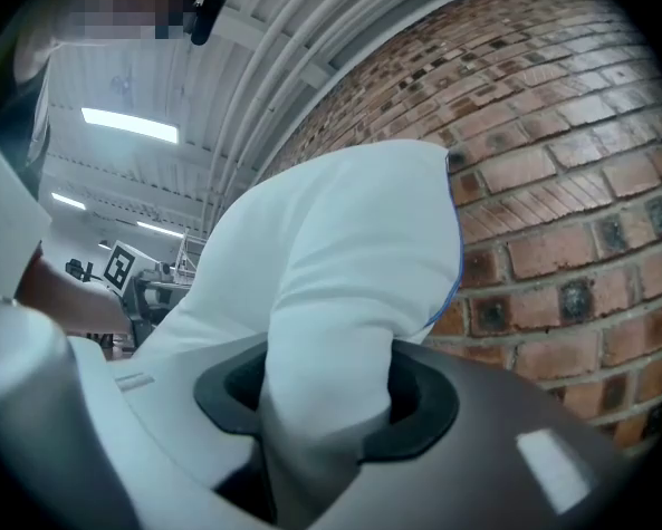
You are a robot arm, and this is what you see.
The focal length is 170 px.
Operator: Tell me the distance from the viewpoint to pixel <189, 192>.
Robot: 247.7 cm, roughly.
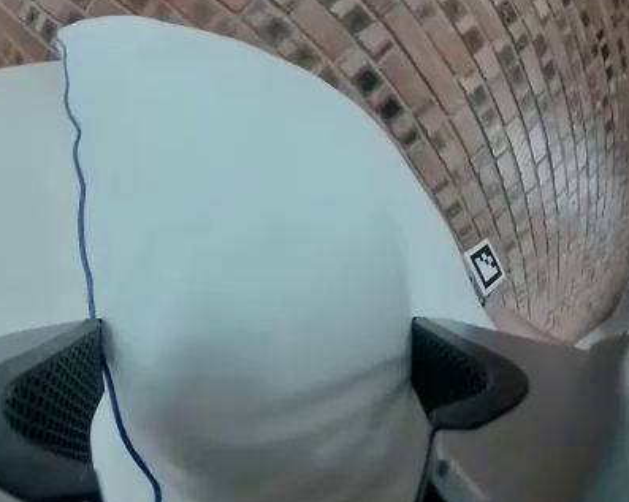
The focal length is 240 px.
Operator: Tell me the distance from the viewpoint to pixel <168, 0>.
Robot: 23.6 cm, roughly.
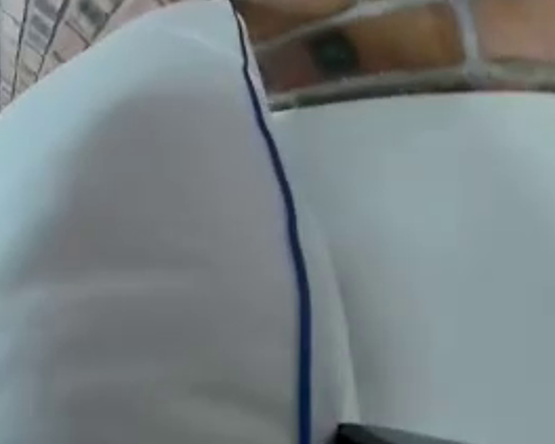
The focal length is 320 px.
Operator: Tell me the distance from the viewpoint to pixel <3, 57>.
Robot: 53.4 cm, roughly.
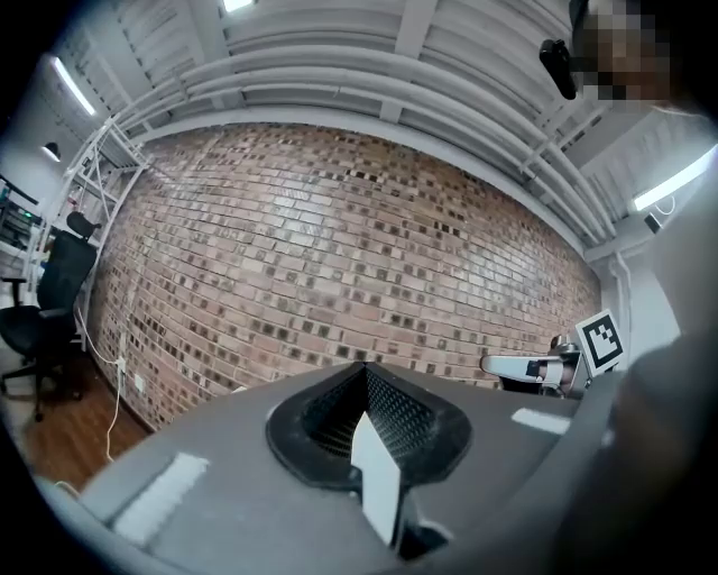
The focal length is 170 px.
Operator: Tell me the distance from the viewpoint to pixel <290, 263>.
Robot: 71.7 cm, roughly.
